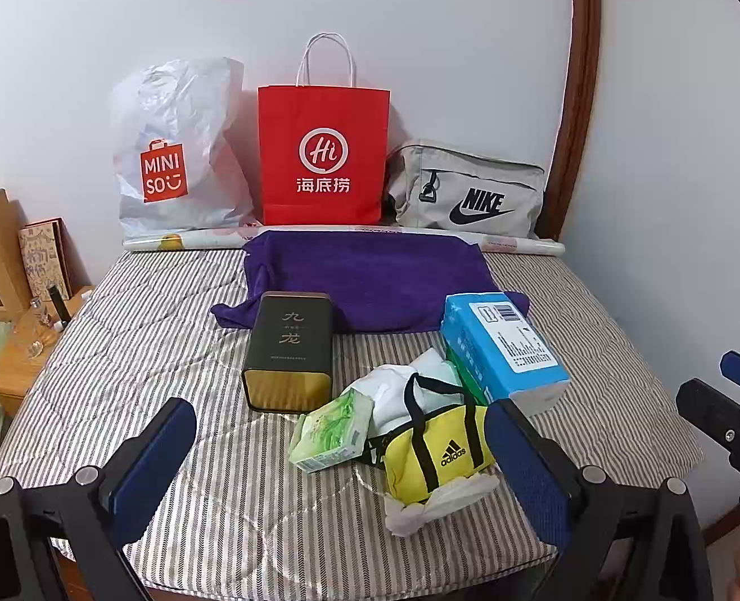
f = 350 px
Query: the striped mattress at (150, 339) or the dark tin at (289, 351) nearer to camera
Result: dark tin
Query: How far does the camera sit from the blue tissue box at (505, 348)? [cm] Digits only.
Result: 33.8
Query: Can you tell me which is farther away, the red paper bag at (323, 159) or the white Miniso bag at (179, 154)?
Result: red paper bag
